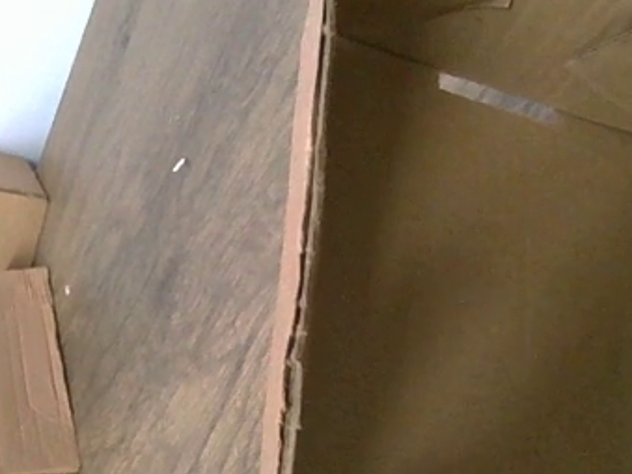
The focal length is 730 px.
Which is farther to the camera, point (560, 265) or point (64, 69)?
point (64, 69)

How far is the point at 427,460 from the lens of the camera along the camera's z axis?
0.422 ft

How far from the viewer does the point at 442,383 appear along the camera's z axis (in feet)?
0.44

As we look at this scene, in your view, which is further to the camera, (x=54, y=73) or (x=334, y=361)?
(x=54, y=73)

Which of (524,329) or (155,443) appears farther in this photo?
(155,443)

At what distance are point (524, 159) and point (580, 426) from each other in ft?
0.18

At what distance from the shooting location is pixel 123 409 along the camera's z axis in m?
0.41

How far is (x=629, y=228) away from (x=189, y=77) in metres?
0.28

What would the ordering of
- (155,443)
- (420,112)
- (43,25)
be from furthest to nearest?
1. (43,25)
2. (155,443)
3. (420,112)

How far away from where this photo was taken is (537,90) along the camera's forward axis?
0.16 m

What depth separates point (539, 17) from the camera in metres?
0.15

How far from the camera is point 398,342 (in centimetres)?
13.3

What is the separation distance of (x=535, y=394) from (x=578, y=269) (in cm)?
2.9

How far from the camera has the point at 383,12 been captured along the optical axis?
0.473 feet

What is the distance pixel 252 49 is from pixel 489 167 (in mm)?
217

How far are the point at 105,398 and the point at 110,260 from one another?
87 mm

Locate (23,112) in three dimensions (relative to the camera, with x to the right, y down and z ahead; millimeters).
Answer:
(-251, -106, 626)

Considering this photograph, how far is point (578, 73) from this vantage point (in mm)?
158

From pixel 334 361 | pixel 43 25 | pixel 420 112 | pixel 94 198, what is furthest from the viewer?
pixel 43 25

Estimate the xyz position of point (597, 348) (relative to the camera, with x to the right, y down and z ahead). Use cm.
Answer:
(5.7, 2.3, 15.0)

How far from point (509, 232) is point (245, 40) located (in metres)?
0.24

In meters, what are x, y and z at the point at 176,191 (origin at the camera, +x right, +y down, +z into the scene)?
(-0.075, -0.024, 0.391)

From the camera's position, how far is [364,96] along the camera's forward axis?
14.4 centimetres
